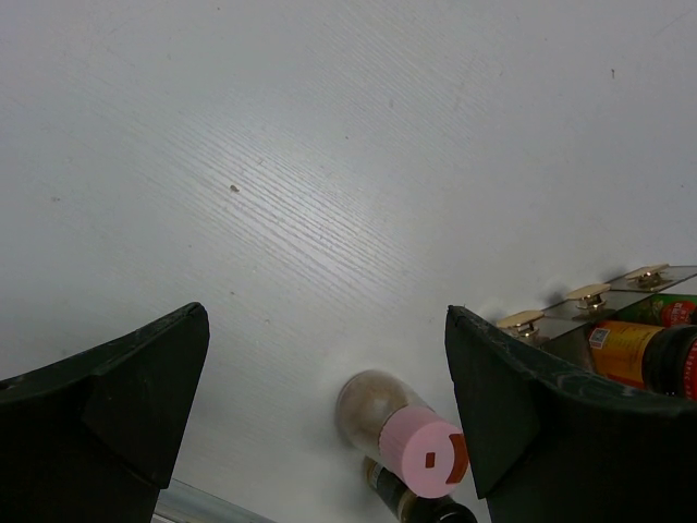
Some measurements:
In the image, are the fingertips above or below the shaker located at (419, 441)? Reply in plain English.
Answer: In the image, the fingertips are above the shaker located at (419, 441).
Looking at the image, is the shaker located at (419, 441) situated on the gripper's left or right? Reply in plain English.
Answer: My answer: right.
